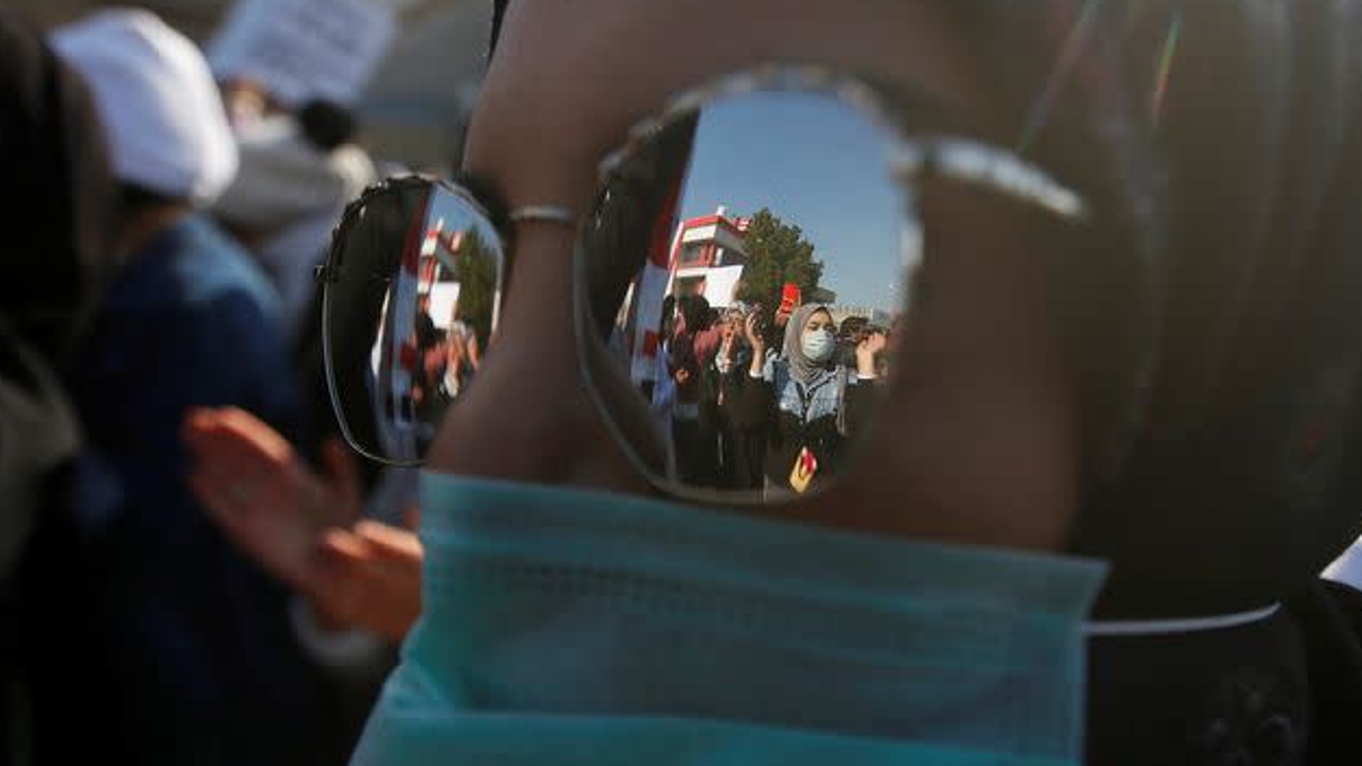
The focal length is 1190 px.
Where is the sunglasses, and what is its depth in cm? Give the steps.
Location: (675, 281)
Edge pixels: (329, 353), (1073, 196)
Apparent span = sqrt((1073 - 329)^2 + (353 - 196)^2) = 760 px
True span: about 13.5 cm
Distance = focal length * true span / apparent span = 1190 * 13.5 / 760 = 21.1 cm
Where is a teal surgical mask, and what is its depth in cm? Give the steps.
Location: (725, 740)
Edge pixels: (373, 727), (1078, 760)
Apparent span = sqrt((1078 - 373)^2 + (760 - 727)^2) = 706 px
True span: about 12.5 cm
Distance = focal length * true span / apparent span = 1190 * 12.5 / 706 = 21.1 cm
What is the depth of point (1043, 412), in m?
0.205
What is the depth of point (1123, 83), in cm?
19.8
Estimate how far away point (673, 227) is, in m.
0.214
